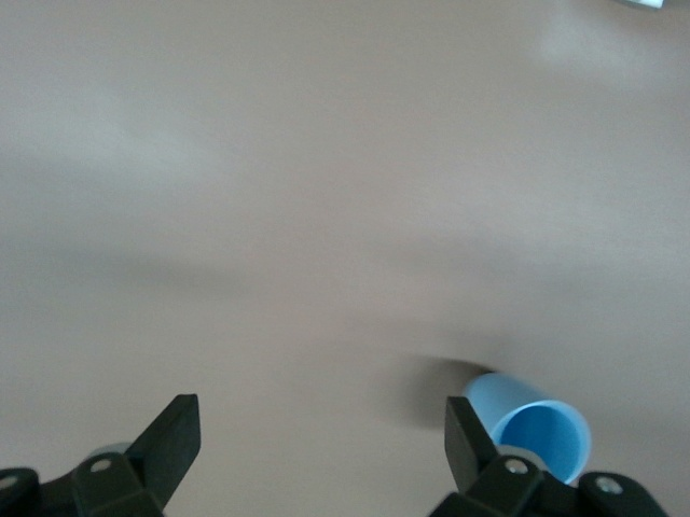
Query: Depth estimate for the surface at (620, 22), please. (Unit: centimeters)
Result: 37.7 centimeters
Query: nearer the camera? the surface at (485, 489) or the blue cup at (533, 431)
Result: The surface at (485, 489)
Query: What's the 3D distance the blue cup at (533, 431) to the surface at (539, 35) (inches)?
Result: 14.2 inches
